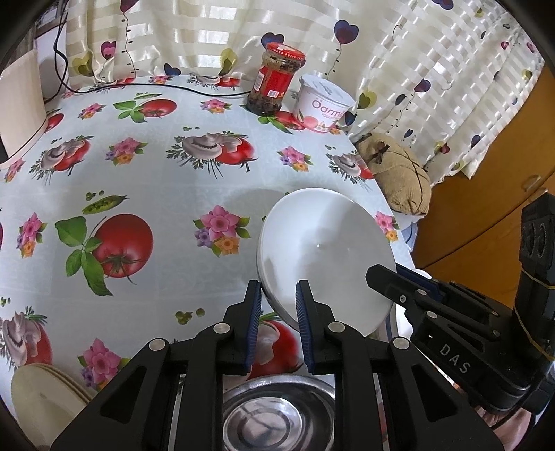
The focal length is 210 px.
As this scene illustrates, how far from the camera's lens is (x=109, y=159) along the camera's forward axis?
197 mm

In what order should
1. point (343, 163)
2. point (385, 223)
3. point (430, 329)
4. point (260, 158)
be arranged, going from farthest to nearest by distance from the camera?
point (343, 163) > point (385, 223) > point (260, 158) > point (430, 329)

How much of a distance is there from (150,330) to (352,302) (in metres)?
0.167

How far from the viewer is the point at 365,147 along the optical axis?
0.569 meters

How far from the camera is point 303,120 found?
0.365 metres

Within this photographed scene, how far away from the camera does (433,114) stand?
1.730 ft

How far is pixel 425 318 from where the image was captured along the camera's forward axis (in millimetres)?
81

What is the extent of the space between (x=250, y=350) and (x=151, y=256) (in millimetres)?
147

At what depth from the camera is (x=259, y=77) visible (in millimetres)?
284

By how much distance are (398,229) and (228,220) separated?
260 millimetres

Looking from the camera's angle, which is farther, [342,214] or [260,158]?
[260,158]

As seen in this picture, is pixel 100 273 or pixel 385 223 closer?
pixel 100 273

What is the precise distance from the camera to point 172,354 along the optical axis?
0.064m

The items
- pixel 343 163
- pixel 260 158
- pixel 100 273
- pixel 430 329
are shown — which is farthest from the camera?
pixel 343 163

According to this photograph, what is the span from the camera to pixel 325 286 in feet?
0.544

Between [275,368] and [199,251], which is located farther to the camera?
[199,251]

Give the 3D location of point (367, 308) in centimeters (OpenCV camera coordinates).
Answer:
(7.0, 5.7, 14.5)

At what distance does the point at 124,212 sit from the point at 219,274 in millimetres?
120

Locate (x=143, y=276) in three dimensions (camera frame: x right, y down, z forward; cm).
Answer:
(-11.8, 3.9, 16.1)

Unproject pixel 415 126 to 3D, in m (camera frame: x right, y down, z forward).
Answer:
(0.514, -0.394, 0.595)

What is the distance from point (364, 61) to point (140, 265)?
51.5cm

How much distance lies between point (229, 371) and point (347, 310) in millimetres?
112

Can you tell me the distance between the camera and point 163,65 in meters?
0.301
